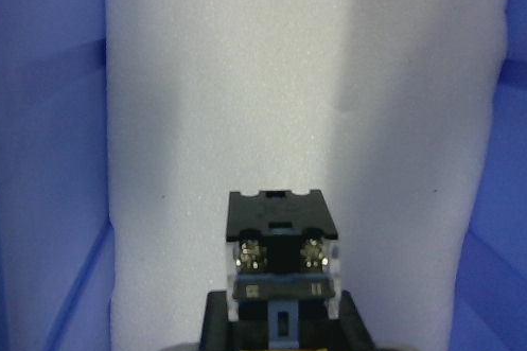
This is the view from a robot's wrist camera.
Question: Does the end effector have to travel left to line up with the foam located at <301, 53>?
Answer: no

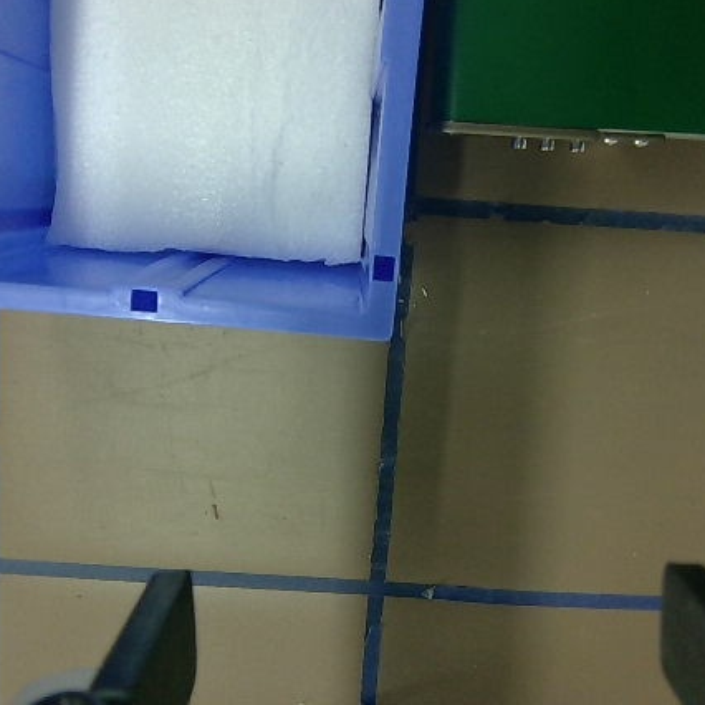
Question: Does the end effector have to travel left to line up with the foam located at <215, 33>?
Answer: yes

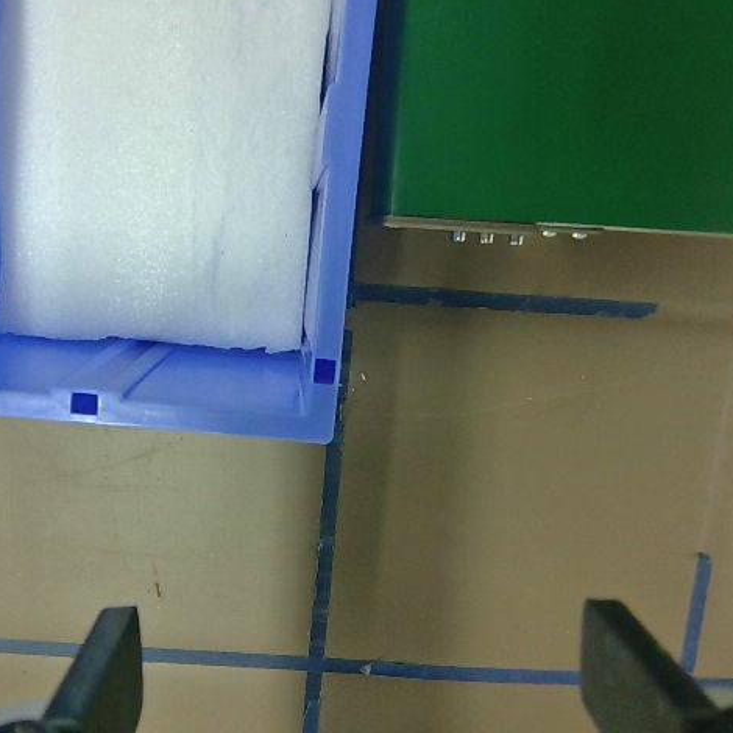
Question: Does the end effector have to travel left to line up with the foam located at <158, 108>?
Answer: yes

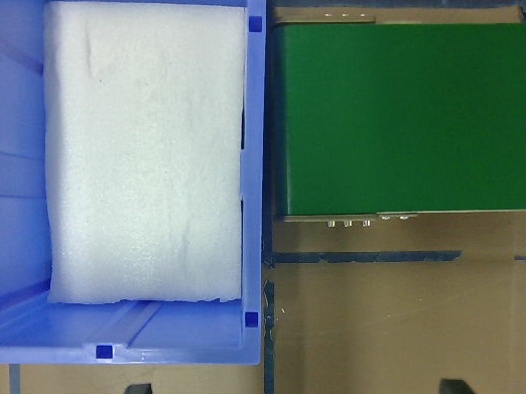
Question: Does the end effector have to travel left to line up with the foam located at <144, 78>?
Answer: yes

